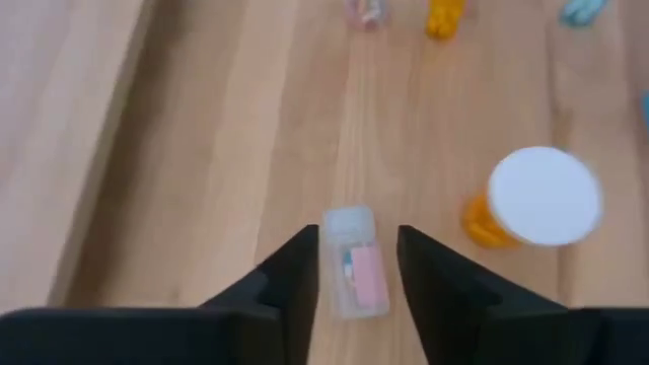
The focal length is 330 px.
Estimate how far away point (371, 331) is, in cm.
19.4
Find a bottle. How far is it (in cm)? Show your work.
Location: (359, 287)
Edge pixels: (346, 208), (363, 316)
Apparent size = √((363 - 346)² + (316 - 208)²) = 109 px
Physical size ≈ 6.7 cm
Distance from the camera = focal length × physical size / apparent size = 330 × 6.7 / 109 = 20.3 cm
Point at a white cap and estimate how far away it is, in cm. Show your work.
Location: (544, 186)
Edge pixels: (545, 147), (545, 245)
Apparent size = 245 - 147 = 98 px
Physical size ≈ 4.4 cm
Distance from the camera = focal length × physical size / apparent size = 330 × 4.4 / 98 = 14.8 cm
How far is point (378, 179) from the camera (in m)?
0.22
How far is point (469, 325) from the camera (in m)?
0.06
